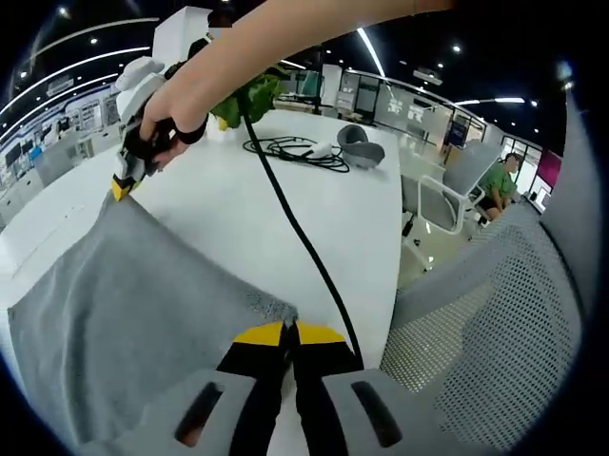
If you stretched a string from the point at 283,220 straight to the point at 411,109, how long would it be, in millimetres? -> 6210
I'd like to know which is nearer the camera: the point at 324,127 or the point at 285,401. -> point at 285,401
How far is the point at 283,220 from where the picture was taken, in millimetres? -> 287
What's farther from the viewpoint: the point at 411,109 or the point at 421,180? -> point at 411,109
